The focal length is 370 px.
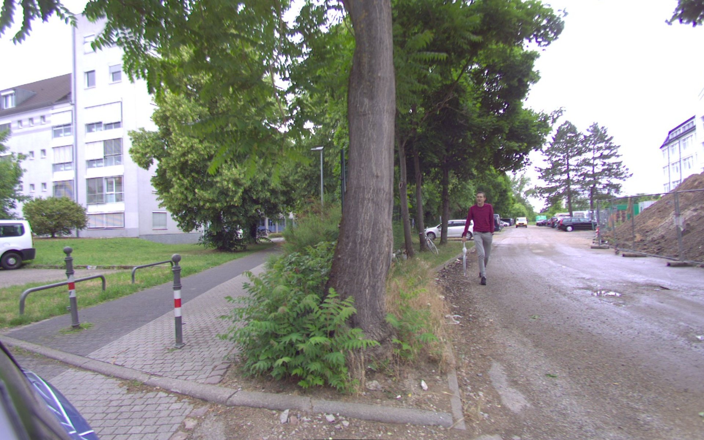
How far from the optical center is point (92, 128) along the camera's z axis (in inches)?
1476

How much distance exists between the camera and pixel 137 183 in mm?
30381

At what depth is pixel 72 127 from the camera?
32907 millimetres

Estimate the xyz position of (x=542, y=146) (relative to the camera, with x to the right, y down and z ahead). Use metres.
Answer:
(9.94, -3.54, 18.56)

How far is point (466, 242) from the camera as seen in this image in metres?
8.53

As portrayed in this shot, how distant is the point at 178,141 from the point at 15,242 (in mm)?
7354

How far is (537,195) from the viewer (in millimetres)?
65881

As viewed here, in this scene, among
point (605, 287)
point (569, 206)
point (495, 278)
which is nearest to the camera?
point (605, 287)

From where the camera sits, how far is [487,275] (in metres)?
7.97

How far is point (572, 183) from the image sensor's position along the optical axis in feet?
185

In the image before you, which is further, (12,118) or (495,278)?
(12,118)

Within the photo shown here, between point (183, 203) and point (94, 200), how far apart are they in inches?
818

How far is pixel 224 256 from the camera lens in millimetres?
15866

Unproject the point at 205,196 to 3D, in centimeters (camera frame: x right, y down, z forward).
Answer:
(-640, -98, 1666)

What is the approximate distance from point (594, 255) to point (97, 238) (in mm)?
33218

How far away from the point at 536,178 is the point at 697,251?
5852 centimetres

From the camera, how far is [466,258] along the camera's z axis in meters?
8.40

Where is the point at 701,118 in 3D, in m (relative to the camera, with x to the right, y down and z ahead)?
(54.75, -15.09, 56.42)

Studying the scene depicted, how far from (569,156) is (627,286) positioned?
6078cm

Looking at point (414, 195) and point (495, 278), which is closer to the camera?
point (495, 278)

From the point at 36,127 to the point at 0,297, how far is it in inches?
1466

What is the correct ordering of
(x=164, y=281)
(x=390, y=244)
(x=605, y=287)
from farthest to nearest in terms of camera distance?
(x=164, y=281) > (x=605, y=287) > (x=390, y=244)

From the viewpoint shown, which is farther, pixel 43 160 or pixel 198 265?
pixel 43 160
